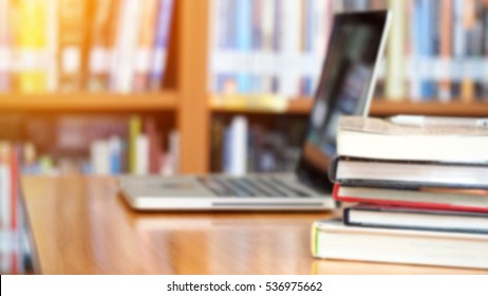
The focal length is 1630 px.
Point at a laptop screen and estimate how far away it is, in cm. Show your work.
Location: (341, 88)
Endpoints: (307, 183), (369, 12)
Size in pixels = sqrt((369 - 307)^2 + (183 - 12)^2) = 182 px
Actual size: about 20.6 cm
Depth = focal length * actual size / size in pixels = 1630 * 20.6 / 182 = 184.5 cm
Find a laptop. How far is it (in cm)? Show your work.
Location: (315, 148)
Endpoints: (137, 209), (389, 21)
Size in pixels = sqrt((389 - 137)^2 + (209 - 21)^2) = 314 px
Actual size: about 34.8 cm
Depth = focal length * actual size / size in pixels = 1630 * 34.8 / 314 = 180.6 cm
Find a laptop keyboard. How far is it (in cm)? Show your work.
Location: (250, 187)
Endpoints: (199, 181), (310, 195)
Size in pixels = sqrt((310 - 199)^2 + (195 - 181)^2) = 112 px
Actual size: about 12.5 cm
Depth = focal length * actual size / size in pixels = 1630 * 12.5 / 112 = 181.9 cm
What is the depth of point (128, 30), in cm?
258.9
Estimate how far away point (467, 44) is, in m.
2.681
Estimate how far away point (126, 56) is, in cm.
258.7
